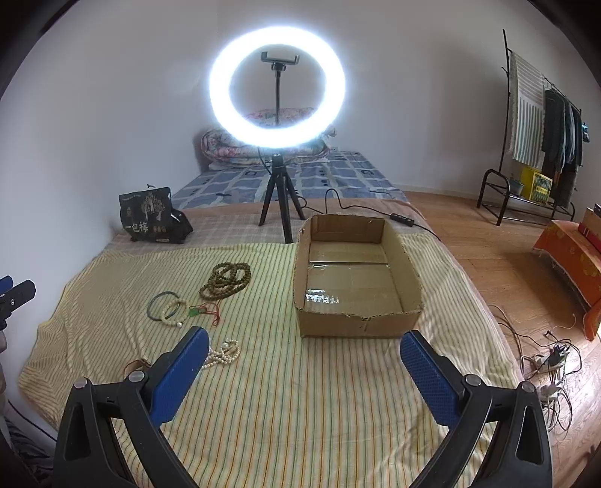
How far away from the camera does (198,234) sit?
0.57 m

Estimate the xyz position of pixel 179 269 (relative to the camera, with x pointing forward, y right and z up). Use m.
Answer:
(0.443, -0.261, -0.017)

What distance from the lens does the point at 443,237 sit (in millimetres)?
1156

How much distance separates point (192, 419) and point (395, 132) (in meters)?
1.94

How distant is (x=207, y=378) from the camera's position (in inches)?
10.09

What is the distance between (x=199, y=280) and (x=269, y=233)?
8.23 inches

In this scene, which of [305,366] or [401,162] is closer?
[305,366]

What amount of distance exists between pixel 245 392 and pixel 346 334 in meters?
0.15

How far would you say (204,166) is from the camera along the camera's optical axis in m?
1.25

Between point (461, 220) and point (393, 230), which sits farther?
point (461, 220)

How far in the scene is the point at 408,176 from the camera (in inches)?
66.59

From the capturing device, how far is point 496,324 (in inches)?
11.55

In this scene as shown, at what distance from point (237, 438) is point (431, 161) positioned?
6.783 feet

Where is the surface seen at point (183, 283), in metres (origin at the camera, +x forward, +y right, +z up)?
(0.411, -0.234, -0.043)

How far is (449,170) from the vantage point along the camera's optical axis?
1593 millimetres

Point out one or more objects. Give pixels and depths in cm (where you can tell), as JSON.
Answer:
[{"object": "tripod", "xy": [278, 150], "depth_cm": 44.8}, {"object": "white pearl string", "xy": [224, 353]}, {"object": "clothes rack", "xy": [541, 143]}]

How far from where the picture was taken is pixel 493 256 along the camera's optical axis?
98.7 centimetres

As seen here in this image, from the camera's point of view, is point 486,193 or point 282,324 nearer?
point 282,324
